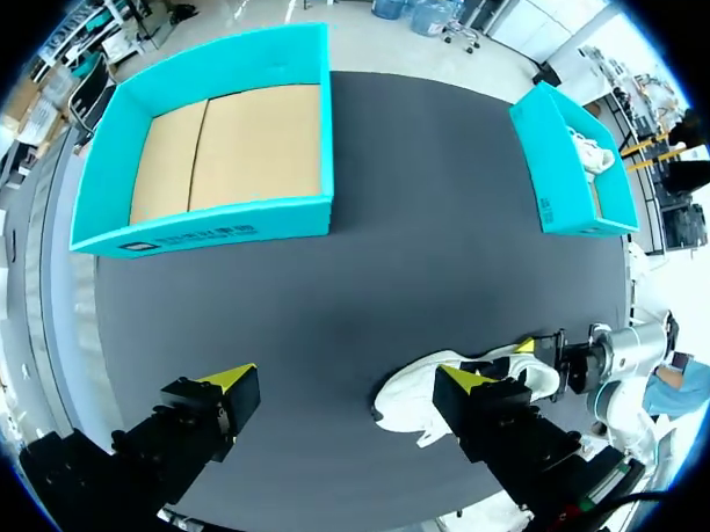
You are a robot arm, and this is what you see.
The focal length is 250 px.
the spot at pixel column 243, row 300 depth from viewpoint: 31.4 centimeters
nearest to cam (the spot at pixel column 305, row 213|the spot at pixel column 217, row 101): the spot at pixel column 305, row 213
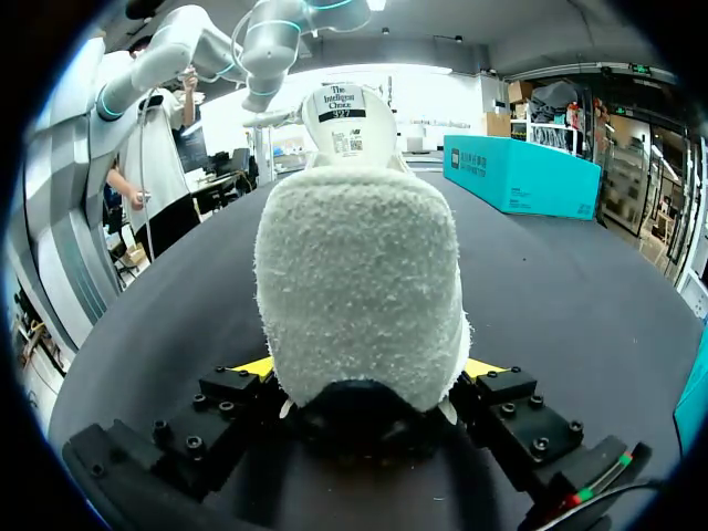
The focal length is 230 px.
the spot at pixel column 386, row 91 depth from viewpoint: 126.5 centimeters
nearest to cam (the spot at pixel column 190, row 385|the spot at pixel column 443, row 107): the spot at pixel column 190, row 385
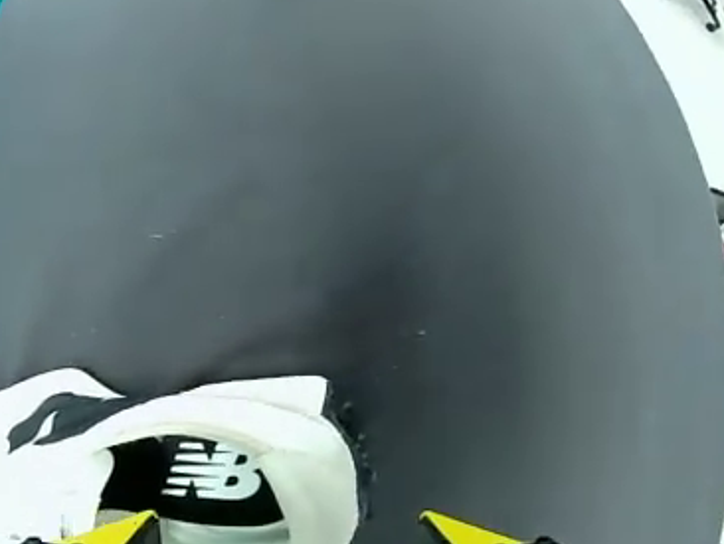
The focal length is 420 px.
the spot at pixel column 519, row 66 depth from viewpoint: 27.4 centimeters
